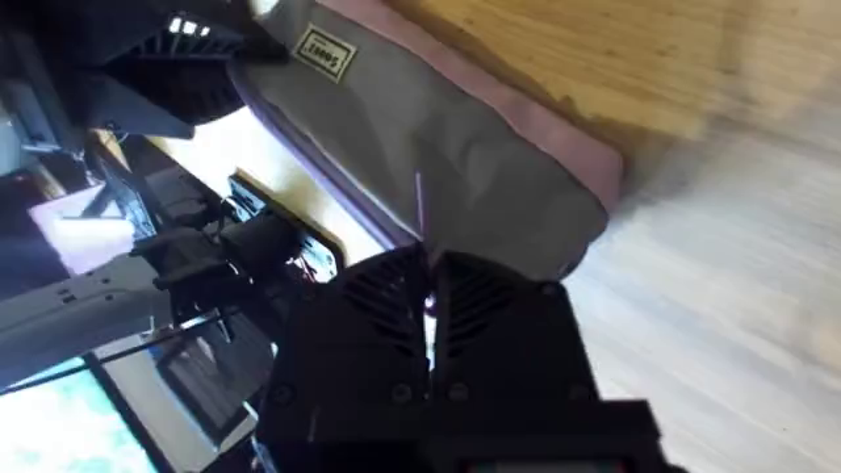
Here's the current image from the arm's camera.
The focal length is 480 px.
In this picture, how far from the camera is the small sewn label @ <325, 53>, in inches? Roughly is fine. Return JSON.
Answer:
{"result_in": 10}
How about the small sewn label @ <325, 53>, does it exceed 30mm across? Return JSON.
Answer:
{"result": false}
